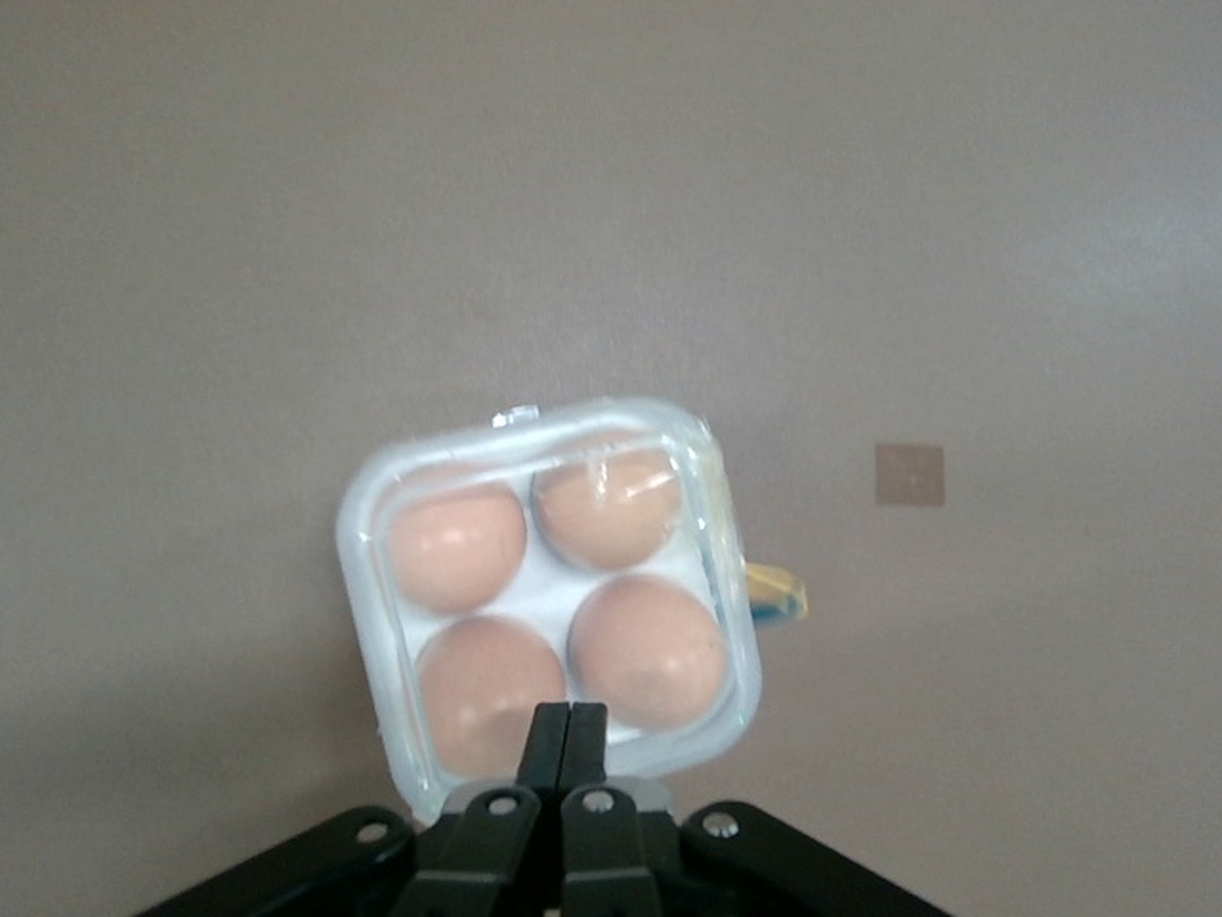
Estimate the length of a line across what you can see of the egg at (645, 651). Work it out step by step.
True size ≈ 4.4 cm
Edges: (591, 597), (706, 712)
Size in the image = √((706 - 591)² + (712 - 597)²) = 163 px
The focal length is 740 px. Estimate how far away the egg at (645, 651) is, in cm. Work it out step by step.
Distance from the camera = focal length · true size / size in the image = 740 · 4.4 / 163 = 20.0 cm
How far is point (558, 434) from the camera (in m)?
0.216
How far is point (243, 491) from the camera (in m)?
0.223
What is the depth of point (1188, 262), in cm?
31.7
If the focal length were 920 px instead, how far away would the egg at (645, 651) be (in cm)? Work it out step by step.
Distance from the camera = focal length · true size / size in the image = 920 · 4.4 / 163 = 24.8 cm
